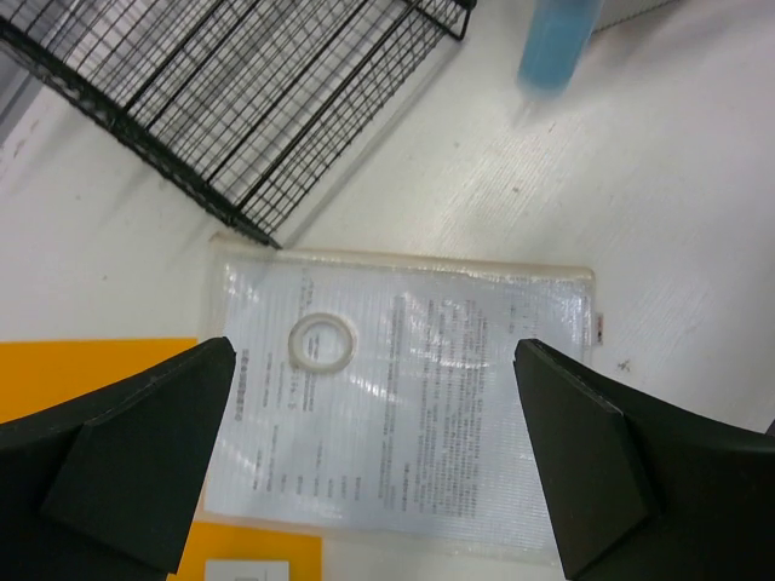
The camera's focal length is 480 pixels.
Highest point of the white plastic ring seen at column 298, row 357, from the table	1.7 cm.
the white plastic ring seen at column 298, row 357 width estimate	5.4 cm.
